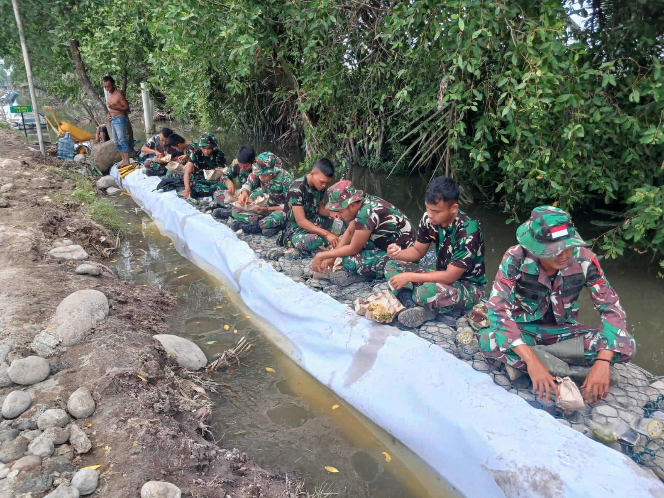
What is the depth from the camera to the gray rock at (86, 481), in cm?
208.4
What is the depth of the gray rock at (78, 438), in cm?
234.8
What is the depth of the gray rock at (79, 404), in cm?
257.6
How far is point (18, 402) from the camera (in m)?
2.535
